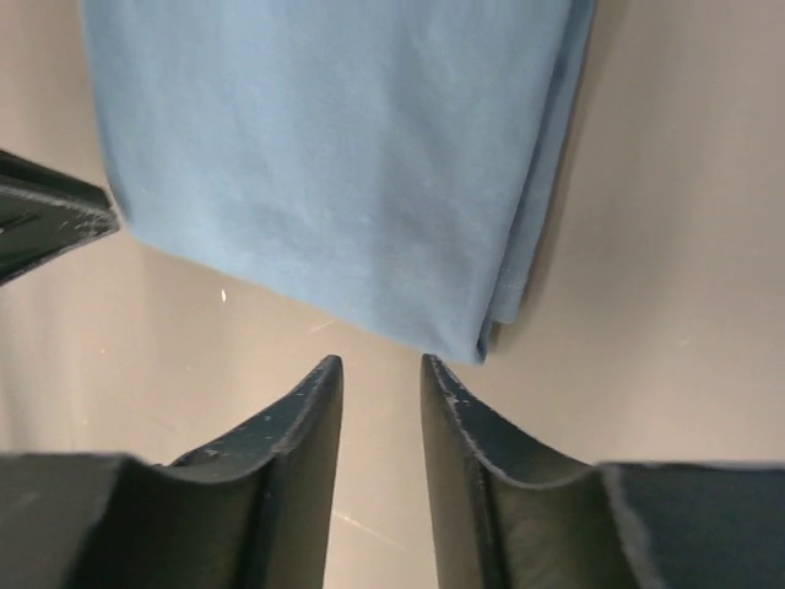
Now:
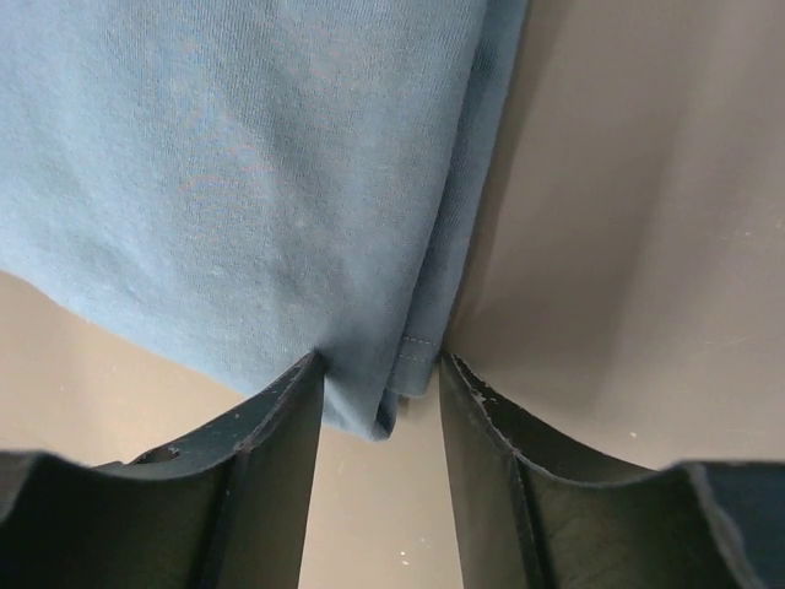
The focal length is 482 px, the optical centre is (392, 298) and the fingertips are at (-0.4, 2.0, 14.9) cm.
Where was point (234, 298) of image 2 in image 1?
[374, 241]
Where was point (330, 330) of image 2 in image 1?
[443, 267]
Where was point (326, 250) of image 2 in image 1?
[445, 203]
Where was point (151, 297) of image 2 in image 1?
[310, 245]
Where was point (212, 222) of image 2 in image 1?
[365, 182]
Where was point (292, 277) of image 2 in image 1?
[418, 223]
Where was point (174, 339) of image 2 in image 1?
[321, 280]
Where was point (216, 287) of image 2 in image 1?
[362, 232]
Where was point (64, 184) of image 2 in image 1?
[254, 167]
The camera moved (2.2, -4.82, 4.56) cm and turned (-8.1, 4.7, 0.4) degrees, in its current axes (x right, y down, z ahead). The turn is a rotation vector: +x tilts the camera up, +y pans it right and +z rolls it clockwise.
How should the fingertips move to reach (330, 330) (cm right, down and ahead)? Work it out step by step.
In image 1: (443, 267)
Lens distortion: small
Without the rotation = (443, 267) rotated by (8.1, -4.7, -0.4) degrees = (403, 198)
Disparity in y = 198 - 330 = -132 px
Pixels from centre = 198 - 298 = -100 px
Depth = (focal length · move down - pixels from centre · move ahead) / disparity = (482 · (-4.82) - (-100) · 4.56) / (-132) = (-2323.24 - (-456)) / (-132) = -1867.24 / (-132) = 14.1 cm
Right of the camera = (x - centre x) · depth / focal length = (330 - 392) · 14.1 / 482 = -1.8 cm
Down from the camera = (y - centre y) · depth / focal length = (330 - 298) · 14.1 / 482 = 0.9 cm
Offset = (right, down, depth) - fingertips = (-1.8, 0.9, 14.1) - (-0.4, 2.0, 14.9) = (-1.4, -1.1, -0.8) cm
Would the fingertips close on that exact spot? maybe
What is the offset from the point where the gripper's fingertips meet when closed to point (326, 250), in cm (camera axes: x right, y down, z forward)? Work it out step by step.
In image 1: (445, 203)
Lens distortion: small
Without the rotation = (445, 203) rotated by (8.1, -4.7, -0.4) degrees = (406, 130)
Disparity in y = 130 - 250 = -120 px
Pixels from centre = 130 - 298 = -168 px
Depth = (focal length · move down - pixels from centre · move ahead) / disparity = (482 · (-4.82) - (-168) · 4.56) / (-120) = (-2323.24 - (-766.08)) / (-120) = -1557.16 / (-120) = 13.0 cm
Right of the camera = (x - centre x) · depth / focal length = (326 - 392) · 13.0 / 482 = -1.8 cm
Down from the camera = (y - centre y) · depth / focal length = (250 - 298) · 13.0 / 482 = -1.3 cm
Offset = (right, down, depth) - fingertips = (-1.8, -1.3, 13.0) - (-0.4, 2.0, 14.9) = (-1.4, -3.3, -1.9) cm
Would the fingertips close on that exact spot? no
